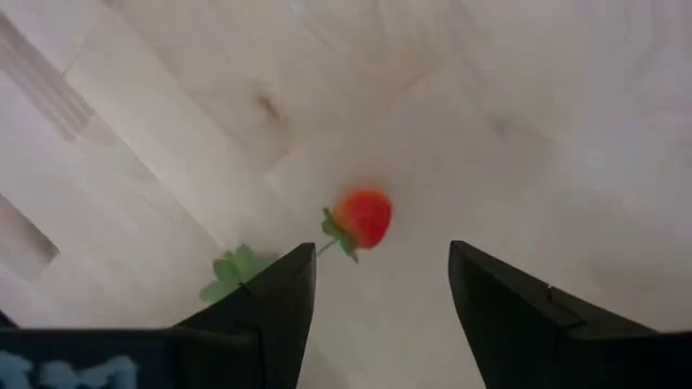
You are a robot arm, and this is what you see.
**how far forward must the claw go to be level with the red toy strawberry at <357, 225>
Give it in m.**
0.051

